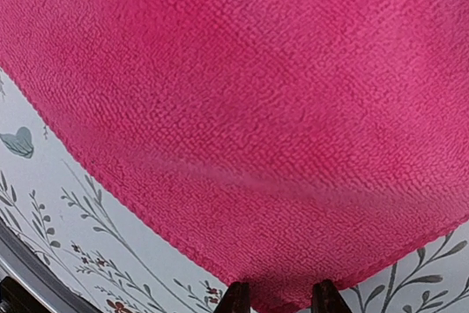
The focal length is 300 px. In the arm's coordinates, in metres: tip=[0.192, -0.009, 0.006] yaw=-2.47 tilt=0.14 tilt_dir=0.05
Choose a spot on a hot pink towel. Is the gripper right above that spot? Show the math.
Hot pink towel: pixel (303, 100)
Spot straight below the gripper: (280, 290)
Offset right in the picture ≈ 0.007 m
Offset up in the picture ≈ 0.065 m
Picture right, in the arm's axes = (cos(yaw), sin(yaw)) = (cos(-2.47), sin(-2.47)) = (-0.783, -0.622)
Picture up, in the arm's axes = (-sin(yaw), cos(yaw)) = (0.622, -0.783)
Move = offset right × picture right + offset up × picture up = 0.007 × (-0.783, -0.622) + 0.065 × (0.622, -0.783) = (0.035, -0.055) m
Target = tip + move = (0.192, -0.009) + (0.035, -0.055) = (0.227, -0.064) m
Length of the move = √(0.035² + (-0.055)²) = 0.065 m
Lined up (within 0.02 m)? 0.065 ≥ 0.02, so no
